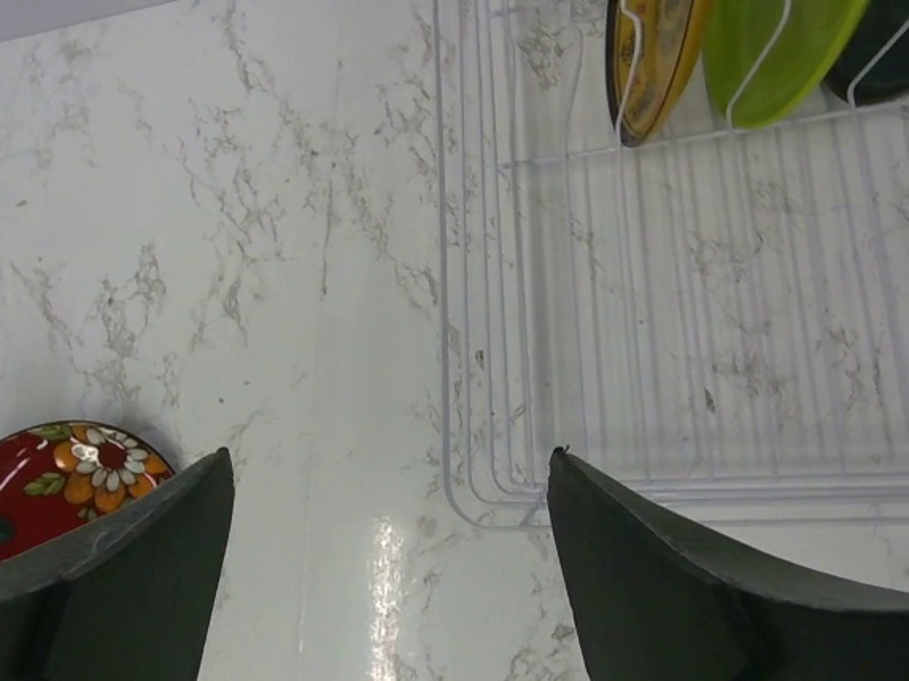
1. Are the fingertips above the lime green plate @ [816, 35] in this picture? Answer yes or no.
no
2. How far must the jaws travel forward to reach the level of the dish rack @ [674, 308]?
7.1 in
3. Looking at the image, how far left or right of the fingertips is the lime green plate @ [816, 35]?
right 7.2 in
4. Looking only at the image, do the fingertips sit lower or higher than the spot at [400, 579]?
higher
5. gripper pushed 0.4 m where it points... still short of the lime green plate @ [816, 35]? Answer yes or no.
no
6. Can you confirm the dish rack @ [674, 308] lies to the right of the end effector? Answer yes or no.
yes
